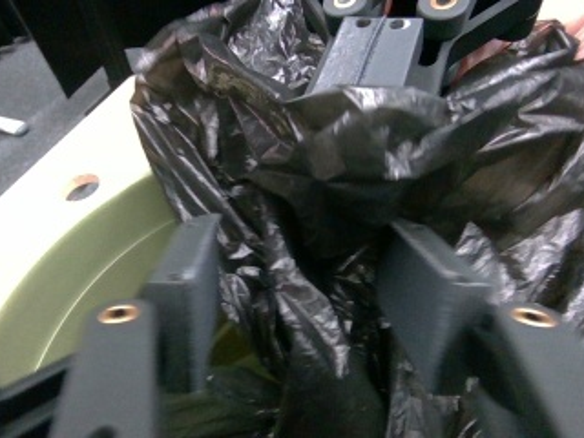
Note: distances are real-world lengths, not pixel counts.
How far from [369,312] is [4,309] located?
131 mm

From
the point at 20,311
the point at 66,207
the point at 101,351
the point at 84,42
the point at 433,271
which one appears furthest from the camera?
the point at 84,42

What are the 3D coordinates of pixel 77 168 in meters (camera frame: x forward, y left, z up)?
(0.475, 0.267, 0.063)

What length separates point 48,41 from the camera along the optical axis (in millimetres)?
1310

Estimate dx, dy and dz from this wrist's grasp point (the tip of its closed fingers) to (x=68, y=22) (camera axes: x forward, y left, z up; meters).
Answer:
(1.240, 0.801, 0.710)

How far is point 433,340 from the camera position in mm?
76

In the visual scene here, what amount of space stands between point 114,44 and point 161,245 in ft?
5.379

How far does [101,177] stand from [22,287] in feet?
1.149

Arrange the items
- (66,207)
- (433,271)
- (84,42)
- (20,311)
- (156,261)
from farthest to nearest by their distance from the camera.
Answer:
1. (84,42)
2. (66,207)
3. (156,261)
4. (20,311)
5. (433,271)

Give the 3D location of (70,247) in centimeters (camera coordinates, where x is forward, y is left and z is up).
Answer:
(15.9, 9.3, -1.2)

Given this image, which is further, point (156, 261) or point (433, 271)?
point (156, 261)

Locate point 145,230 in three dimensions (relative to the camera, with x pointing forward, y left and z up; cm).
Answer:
(18.8, 7.2, -0.6)

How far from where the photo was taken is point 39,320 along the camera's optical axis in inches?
5.93

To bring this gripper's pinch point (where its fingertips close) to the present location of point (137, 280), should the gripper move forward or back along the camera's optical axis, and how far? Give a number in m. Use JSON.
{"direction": "forward", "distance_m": 0.079}

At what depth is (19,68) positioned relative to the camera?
2.002 metres

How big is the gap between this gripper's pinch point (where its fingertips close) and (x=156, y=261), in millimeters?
111

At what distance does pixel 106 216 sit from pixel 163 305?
11.6cm

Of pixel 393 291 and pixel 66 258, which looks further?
pixel 66 258

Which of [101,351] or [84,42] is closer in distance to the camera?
[101,351]

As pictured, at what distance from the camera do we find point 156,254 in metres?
0.197

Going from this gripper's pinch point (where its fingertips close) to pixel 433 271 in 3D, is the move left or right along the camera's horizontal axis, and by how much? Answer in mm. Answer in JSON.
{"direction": "right", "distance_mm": 25}

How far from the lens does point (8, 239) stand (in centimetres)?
40.6

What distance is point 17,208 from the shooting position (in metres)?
0.434

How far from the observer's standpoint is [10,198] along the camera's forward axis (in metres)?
0.445

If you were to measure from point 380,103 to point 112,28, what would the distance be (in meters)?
1.750

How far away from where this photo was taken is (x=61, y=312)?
0.160m
